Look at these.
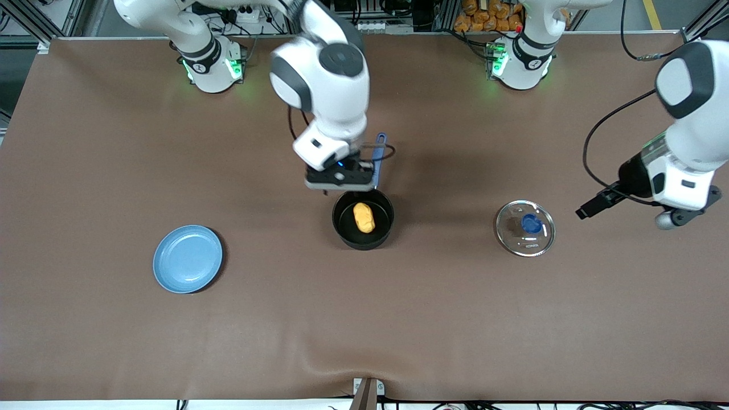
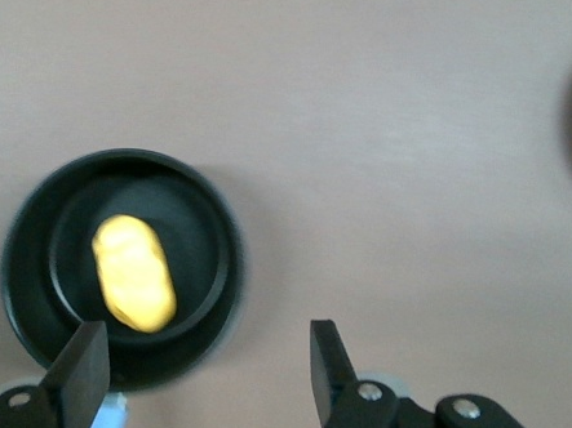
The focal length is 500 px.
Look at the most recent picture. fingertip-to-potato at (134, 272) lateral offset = 66 millimetres left
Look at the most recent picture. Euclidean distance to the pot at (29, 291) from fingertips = 262 millimetres
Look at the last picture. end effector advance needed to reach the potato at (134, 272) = 204 millimetres
